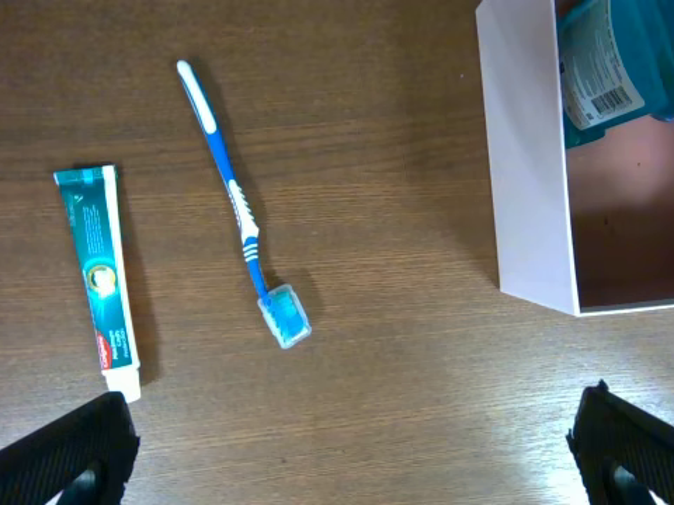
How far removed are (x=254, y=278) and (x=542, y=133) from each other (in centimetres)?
18.4

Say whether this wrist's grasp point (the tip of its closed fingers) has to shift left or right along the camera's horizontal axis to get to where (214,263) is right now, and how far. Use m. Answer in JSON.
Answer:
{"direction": "left", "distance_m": 0.082}

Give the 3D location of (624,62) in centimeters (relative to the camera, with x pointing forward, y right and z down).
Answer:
(20.1, 13.2, -8.7)

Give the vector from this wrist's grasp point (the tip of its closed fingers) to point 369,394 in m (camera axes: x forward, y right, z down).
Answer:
(0.210, 0.019, 0.062)

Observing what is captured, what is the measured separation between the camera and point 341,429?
305mm

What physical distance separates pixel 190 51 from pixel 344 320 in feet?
0.650

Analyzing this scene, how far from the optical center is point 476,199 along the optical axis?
0.302m

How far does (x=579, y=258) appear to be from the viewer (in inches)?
11.96

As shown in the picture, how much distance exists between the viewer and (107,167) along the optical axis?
0.939ft

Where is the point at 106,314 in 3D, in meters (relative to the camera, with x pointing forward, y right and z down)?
(0.277, -0.137, 0.037)

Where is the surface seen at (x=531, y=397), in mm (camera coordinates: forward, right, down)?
(309, 135, 101)

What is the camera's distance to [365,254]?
30.0cm

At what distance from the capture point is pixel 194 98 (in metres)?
0.280

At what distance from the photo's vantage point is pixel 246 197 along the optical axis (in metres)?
0.296

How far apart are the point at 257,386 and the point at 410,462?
0.117m

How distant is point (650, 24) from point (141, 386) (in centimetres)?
33.6

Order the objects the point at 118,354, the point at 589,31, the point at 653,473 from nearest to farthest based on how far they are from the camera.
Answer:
the point at 653,473 < the point at 589,31 < the point at 118,354

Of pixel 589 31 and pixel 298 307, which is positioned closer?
pixel 589 31

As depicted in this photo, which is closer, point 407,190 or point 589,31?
point 589,31

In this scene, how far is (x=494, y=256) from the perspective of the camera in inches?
11.96

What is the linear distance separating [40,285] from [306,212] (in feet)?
0.570

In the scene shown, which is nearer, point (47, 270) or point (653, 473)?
point (653, 473)

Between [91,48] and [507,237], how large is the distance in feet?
0.938

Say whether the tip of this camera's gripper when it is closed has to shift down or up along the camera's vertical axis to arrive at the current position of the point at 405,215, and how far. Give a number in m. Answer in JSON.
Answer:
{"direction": "up", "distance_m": 0.058}

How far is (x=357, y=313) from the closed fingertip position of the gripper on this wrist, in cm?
20.7

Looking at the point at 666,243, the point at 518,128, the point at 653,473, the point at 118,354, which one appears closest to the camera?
the point at 653,473

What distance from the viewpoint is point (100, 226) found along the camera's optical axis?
28.0 centimetres
